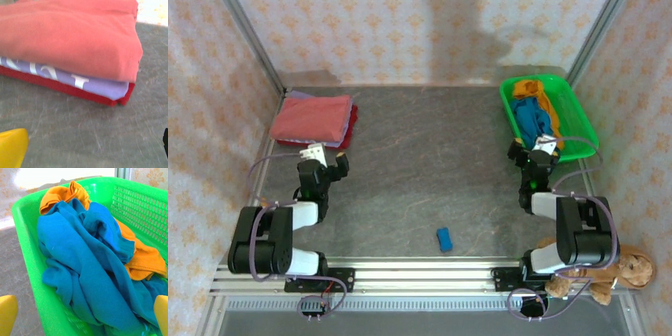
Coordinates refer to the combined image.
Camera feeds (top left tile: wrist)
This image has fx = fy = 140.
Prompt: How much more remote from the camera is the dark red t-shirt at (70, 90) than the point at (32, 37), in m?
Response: It's 0.038 m farther away.

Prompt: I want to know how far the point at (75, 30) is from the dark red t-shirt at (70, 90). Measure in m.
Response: Straight line: 0.083 m.

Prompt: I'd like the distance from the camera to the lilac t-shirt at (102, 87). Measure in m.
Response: Estimated at 0.154 m.

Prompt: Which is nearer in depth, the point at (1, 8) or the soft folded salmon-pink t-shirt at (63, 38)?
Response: It's the soft folded salmon-pink t-shirt at (63, 38).

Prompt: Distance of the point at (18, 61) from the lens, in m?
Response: Depth: 0.185 m.

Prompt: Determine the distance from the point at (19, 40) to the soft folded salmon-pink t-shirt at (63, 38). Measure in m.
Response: About 0.054 m apart.

